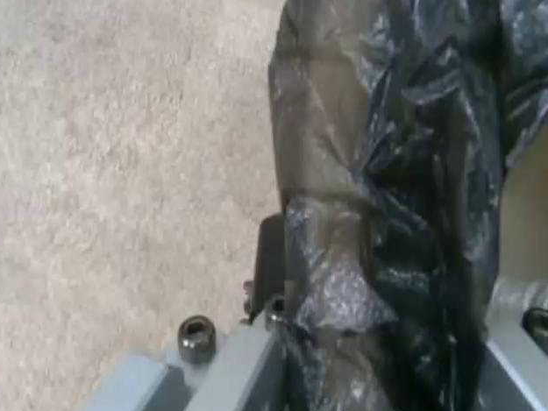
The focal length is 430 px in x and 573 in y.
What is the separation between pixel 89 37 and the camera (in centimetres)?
37.0

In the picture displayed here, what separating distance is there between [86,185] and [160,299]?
0.296ft

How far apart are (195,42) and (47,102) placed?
0.407 feet

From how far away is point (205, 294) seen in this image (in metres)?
0.302

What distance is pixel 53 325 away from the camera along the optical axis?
0.295m

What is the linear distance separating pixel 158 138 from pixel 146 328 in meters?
0.112

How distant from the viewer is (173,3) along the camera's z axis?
381 mm

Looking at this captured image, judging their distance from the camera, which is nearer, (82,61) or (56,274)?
(56,274)

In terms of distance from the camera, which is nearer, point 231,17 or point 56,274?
point 56,274

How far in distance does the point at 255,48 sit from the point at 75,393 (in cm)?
24.0

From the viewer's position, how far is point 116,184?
0.328 meters

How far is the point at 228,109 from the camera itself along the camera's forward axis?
1.151 feet

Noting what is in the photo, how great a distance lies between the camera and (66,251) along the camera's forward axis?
12.26 inches

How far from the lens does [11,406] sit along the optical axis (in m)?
0.280

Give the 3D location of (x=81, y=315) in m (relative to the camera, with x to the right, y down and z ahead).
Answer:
(-0.131, 0.056, 0.298)

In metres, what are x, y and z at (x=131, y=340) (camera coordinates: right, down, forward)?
(-0.095, 0.068, 0.293)

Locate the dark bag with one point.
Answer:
[397,176]
